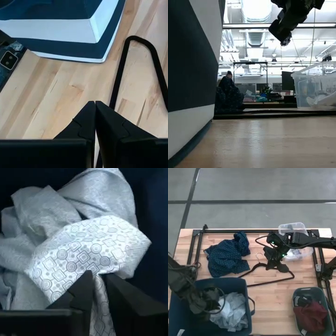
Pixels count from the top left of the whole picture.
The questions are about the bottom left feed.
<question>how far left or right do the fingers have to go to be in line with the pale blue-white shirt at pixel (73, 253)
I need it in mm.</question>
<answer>It's 18 mm to the left.</answer>
